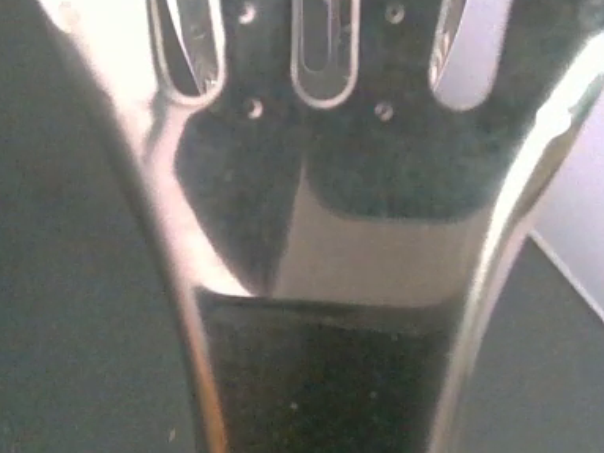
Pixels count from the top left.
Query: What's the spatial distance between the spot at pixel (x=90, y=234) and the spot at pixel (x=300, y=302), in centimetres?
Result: About 11.2 centimetres.
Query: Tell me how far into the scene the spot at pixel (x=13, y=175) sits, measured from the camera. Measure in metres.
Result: About 0.174 metres.
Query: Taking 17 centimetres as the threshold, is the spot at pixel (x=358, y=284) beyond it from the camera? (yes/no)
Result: No.
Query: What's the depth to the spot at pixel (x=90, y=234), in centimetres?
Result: About 17.9 centimetres.
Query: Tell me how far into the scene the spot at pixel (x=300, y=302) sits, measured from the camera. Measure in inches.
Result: About 3.2 inches.
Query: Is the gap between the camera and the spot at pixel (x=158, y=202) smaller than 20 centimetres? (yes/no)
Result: Yes.
